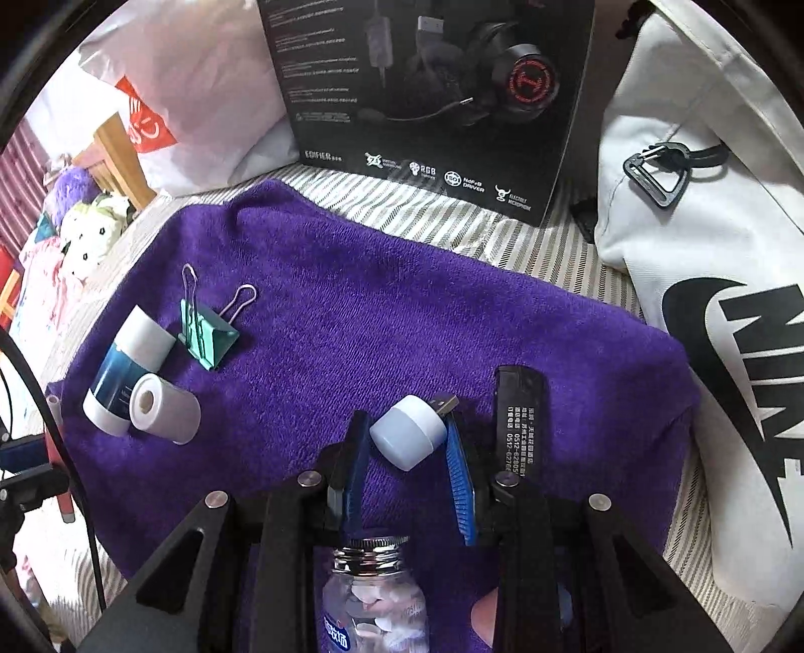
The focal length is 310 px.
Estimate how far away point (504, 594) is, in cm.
4.4
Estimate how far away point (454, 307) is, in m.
0.135
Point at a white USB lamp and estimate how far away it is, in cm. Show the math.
Location: (410, 437)
Endpoints: (397, 401), (437, 447)
Size in the image = sqrt((437 - 397)^2 + (447 - 401)^2) = 61 px
Physical size ≈ 2.2 cm
Distance = focal length * physical size / size in the image = 310 * 2.2 / 61 = 11.2 cm
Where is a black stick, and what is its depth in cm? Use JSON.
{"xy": [518, 422], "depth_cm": 11.5}
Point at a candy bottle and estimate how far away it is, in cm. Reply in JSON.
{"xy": [375, 598], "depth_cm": 7.1}
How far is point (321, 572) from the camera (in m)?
0.098
